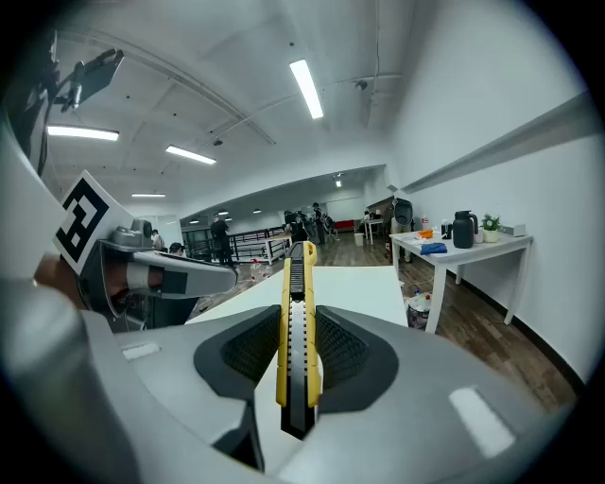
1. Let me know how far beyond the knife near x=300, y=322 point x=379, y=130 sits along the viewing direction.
8.4ft
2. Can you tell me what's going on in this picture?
A gripper holds a yellow and black utility knife above a white table in a large room with white walls, ceiling lights, a side table of assorted items and people in the background.
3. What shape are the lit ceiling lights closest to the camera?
They are long, narrow rectangles.
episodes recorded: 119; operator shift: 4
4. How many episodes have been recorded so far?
119 episodes
